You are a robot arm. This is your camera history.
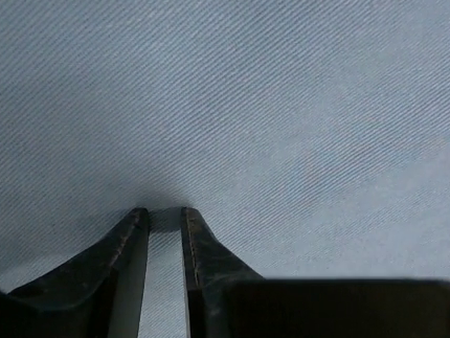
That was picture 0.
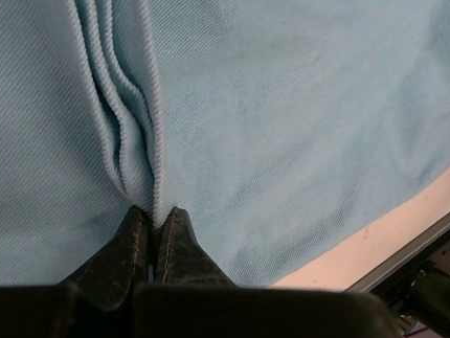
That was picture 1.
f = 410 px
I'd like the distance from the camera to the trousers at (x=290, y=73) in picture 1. 24.1 centimeters
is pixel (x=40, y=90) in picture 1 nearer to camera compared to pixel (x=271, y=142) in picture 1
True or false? True
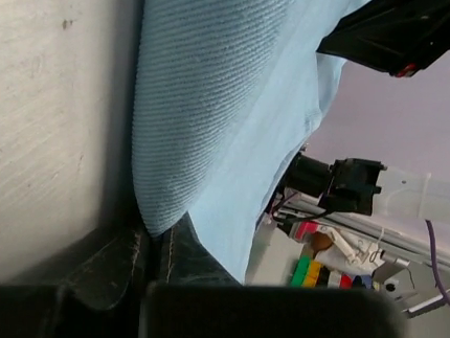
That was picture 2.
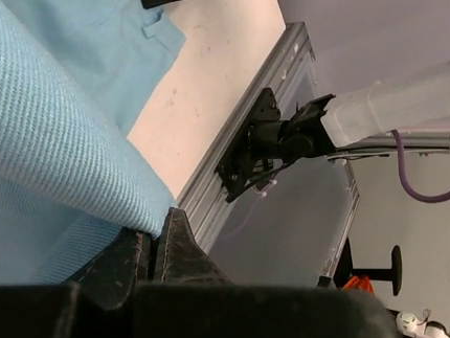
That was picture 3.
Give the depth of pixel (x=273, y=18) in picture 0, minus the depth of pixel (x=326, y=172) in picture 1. -17.3 centimeters
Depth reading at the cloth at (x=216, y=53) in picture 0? 12.4 centimeters
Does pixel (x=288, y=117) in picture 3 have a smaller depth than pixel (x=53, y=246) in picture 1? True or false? False
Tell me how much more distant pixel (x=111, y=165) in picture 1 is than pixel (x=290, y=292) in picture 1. 14.1 centimeters
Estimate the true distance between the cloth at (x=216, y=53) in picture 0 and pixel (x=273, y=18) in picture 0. 1.9 centimeters
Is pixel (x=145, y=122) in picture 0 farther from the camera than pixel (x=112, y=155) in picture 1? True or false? False
